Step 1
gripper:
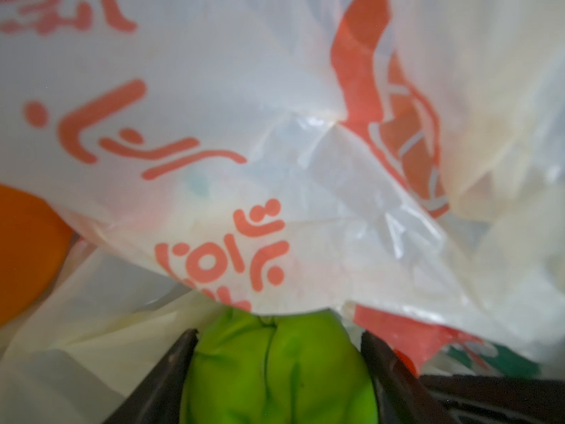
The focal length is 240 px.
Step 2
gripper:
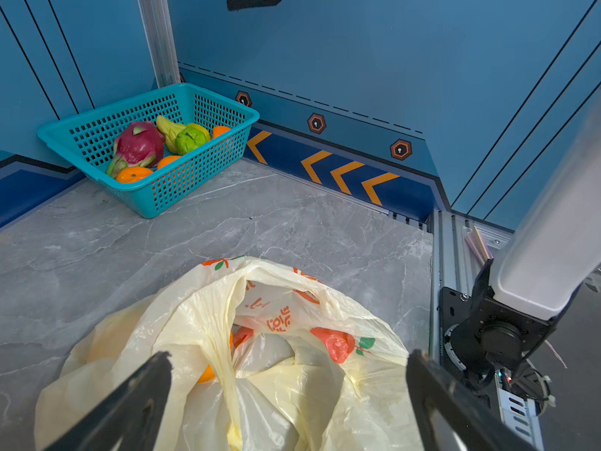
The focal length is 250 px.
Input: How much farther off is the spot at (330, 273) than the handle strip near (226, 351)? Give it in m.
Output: Depth-wise, the spot at (330, 273) exceeds the handle strip near (226, 351) by 0.242 metres.
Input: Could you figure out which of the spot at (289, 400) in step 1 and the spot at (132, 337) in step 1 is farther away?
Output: Between the spot at (289, 400) in step 1 and the spot at (132, 337) in step 1, the more distant from the lens is the spot at (132, 337) in step 1.
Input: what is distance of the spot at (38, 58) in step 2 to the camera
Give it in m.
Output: In camera coordinates, the spot at (38, 58) in step 2 has a depth of 0.408 metres.
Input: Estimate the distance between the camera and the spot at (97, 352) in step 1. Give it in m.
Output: The z-distance from the camera to the spot at (97, 352) in step 1 is 0.103 metres.
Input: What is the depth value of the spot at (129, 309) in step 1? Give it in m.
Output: The distance from the camera to the spot at (129, 309) in step 1 is 0.109 metres.
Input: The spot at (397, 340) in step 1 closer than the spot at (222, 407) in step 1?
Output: No
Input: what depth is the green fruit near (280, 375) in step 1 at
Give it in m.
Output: From the lens, the green fruit near (280, 375) in step 1 is about 0.075 metres away.
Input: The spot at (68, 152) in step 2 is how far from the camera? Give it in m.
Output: The spot at (68, 152) in step 2 sits 0.401 metres from the camera.
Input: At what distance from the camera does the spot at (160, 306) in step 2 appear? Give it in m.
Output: The spot at (160, 306) in step 2 sits 0.207 metres from the camera.
